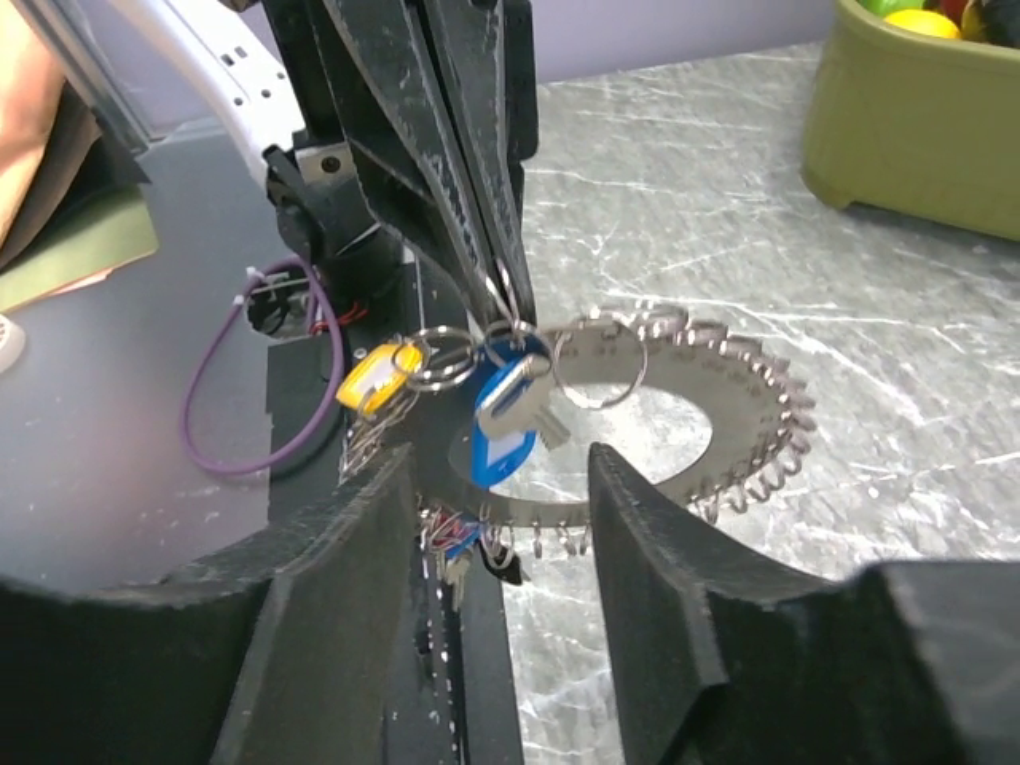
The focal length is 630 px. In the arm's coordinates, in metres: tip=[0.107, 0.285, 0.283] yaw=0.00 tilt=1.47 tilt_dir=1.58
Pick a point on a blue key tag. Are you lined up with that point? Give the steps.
Blue key tag: pixel (498, 458)
Where the gripper would land if lowered straight down: (518, 529)
Offset right in the image ≈ -0.004 m
Offset up in the image ≈ 0.011 m
Image right, in the arm's axes = (cos(yaw), sin(yaw)) = (cos(0.00), sin(0.00)) = (1.000, 0.000)
Image up, in the arm's axes = (-sin(yaw), cos(yaw)) = (0.000, 1.000)
Move = offset right × image right + offset up × image up = -0.004 × (1.000, 0.000) + 0.011 × (0.000, 1.000) = (-0.004, 0.011) m
Target = tip + move = (0.107, 0.285) + (-0.004, 0.011) = (0.103, 0.296) m
Distance to move = √((-0.004)² + 0.011²) = 0.012 m
Lined up (within 0.02 m)? 0.012 < 0.02, so yes
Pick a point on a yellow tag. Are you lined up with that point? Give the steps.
Yellow tag: pixel (376, 378)
Where the gripper would land if lowered straight down: (518, 529)
Offset right in the image ≈ -0.034 m
Offset up in the image ≈ 0.025 m
Image right, in the arm's axes = (cos(yaw), sin(yaw)) = (cos(0.00), sin(0.00)) = (1.000, 0.000)
Image up, in the arm's axes = (-sin(yaw), cos(yaw)) = (0.000, 1.000)
Move = offset right × image right + offset up × image up = -0.034 × (1.000, 0.000) + 0.025 × (0.000, 1.000) = (-0.034, 0.025) m
Target = tip + move = (0.107, 0.285) + (-0.034, 0.025) = (0.073, 0.310) m
Distance to move = √((-0.034)² + 0.025²) = 0.042 m
Lined up (within 0.02 m)? 0.042 ≥ 0.02, so no
